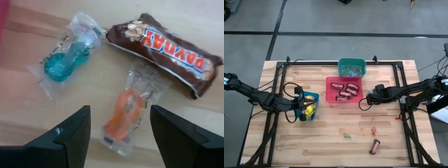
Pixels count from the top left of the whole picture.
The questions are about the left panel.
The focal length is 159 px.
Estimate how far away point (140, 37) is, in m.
0.13
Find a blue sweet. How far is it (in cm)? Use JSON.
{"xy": [66, 61], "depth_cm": 13.8}
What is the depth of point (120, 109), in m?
0.14
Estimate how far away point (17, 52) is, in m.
0.14
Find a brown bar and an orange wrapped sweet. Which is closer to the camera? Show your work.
Brown bar: pixel (164, 51), depth ≈ 12.4 cm
Orange wrapped sweet: pixel (128, 109), depth ≈ 14.7 cm
Depths: 12.4 < 14.7
Answer: brown bar
